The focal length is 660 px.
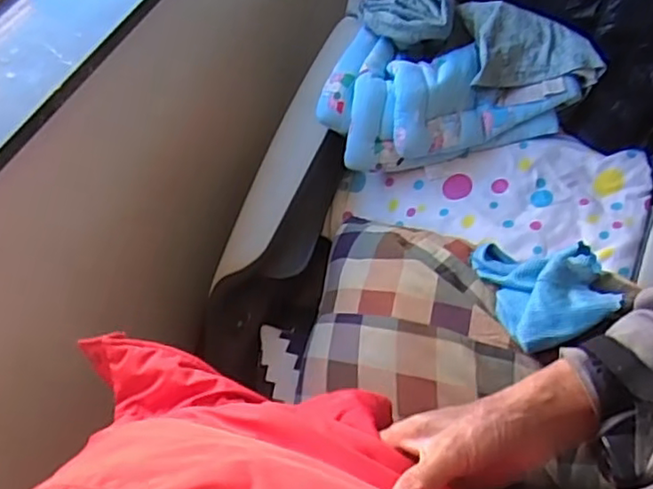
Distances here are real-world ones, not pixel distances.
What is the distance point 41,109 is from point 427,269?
1.673ft

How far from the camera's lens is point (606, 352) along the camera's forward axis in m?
0.459

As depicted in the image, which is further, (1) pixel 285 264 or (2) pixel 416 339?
(1) pixel 285 264

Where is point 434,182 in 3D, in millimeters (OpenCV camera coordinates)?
(172, -99, 1044)

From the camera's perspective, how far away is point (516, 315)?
807 millimetres

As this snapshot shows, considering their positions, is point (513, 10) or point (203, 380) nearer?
point (203, 380)

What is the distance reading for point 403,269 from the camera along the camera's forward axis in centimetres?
86.5

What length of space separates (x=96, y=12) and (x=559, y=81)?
0.671m

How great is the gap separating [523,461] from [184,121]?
894 millimetres

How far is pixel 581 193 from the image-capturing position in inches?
39.73

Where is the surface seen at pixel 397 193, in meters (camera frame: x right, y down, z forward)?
(0.113, -0.081, 1.042)

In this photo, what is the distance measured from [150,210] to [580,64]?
31.43 inches

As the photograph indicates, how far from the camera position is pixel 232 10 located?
1.145 meters

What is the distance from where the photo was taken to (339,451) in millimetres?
460

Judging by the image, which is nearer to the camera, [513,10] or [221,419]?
[221,419]

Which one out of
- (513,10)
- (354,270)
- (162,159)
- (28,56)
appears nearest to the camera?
(28,56)

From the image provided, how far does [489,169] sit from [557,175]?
104 millimetres

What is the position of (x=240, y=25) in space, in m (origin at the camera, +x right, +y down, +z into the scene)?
(-0.154, -0.393, 1.189)

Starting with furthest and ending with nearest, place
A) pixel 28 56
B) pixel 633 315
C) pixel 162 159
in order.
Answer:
1. pixel 162 159
2. pixel 28 56
3. pixel 633 315

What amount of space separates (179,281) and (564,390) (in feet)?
3.493

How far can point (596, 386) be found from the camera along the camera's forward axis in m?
0.447

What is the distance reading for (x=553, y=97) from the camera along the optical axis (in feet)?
3.295

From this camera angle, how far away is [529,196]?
1009mm
